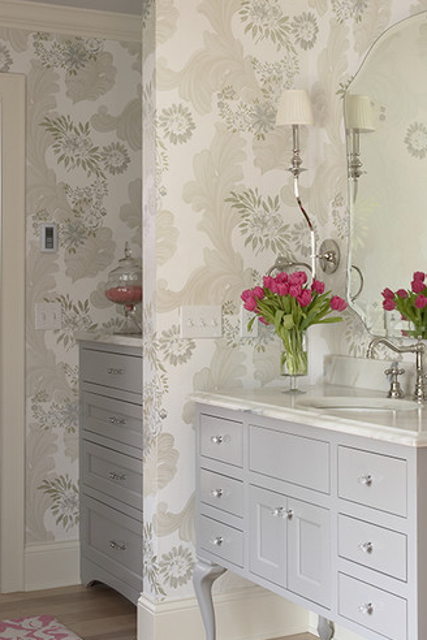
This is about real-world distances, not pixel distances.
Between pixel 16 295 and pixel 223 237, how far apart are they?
1090 mm

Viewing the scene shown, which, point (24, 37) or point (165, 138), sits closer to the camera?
point (165, 138)

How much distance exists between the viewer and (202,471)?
11.1ft

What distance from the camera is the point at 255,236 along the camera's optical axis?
3.66 meters

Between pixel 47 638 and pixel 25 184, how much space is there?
5.87 feet

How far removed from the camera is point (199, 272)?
355 cm

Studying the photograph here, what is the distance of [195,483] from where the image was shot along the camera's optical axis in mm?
3459

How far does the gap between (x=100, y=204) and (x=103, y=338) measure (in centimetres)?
67

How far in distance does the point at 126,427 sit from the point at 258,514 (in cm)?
93

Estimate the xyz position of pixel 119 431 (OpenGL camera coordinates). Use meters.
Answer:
(-0.36, -0.42, -3.93)

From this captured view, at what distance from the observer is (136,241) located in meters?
4.49

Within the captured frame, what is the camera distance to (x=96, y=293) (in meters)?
4.42

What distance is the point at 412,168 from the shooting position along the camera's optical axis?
125 inches

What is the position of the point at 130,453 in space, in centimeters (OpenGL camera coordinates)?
(-30, -49, -384)

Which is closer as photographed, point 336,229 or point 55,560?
point 336,229

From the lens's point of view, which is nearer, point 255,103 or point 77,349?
point 255,103

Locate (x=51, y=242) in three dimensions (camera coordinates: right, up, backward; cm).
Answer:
(-68, 33, -433)

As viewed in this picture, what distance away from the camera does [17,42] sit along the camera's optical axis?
4228mm

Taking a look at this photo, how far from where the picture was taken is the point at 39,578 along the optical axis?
4.31 m

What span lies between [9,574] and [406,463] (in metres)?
2.39

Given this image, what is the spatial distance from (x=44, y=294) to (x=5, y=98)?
83 centimetres
